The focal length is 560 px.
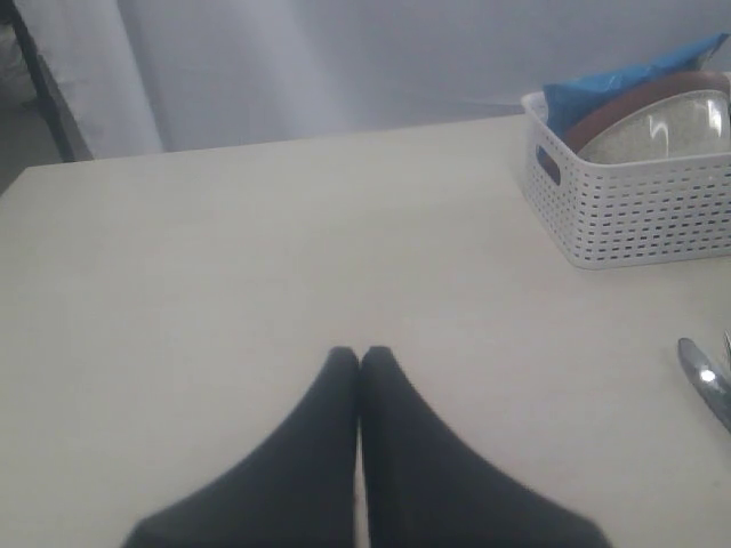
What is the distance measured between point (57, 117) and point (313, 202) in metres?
0.49

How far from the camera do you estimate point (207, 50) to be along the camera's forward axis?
0.81 metres

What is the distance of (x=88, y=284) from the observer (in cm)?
46.6

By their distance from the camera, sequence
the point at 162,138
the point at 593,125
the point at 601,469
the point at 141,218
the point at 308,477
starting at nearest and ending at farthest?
the point at 308,477, the point at 601,469, the point at 593,125, the point at 141,218, the point at 162,138

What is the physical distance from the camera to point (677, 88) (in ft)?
1.33

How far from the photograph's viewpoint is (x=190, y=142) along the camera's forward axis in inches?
34.37

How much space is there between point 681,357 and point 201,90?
0.71 m

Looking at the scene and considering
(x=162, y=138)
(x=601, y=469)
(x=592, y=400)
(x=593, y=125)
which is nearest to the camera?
(x=601, y=469)

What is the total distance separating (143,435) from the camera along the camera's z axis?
336mm

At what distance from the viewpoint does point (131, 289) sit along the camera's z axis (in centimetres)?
45.6

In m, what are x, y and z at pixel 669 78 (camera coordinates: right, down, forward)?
(0.221, -0.123, 0.409)

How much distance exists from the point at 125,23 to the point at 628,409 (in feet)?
2.48

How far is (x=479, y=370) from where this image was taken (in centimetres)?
35.7

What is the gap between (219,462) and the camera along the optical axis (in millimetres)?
315

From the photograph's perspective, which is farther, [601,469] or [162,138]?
[162,138]

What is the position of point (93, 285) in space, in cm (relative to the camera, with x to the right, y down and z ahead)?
(-22.1, 3.0, 46.4)

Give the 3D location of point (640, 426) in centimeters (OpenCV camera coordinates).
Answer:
(15.3, 9.8, 31.4)

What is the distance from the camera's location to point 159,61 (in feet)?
2.62

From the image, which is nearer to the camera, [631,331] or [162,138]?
[631,331]

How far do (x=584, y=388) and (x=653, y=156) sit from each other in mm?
183

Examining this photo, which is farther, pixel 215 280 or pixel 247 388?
pixel 215 280

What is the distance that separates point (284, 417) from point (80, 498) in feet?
0.38

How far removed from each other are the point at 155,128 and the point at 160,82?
0.217ft
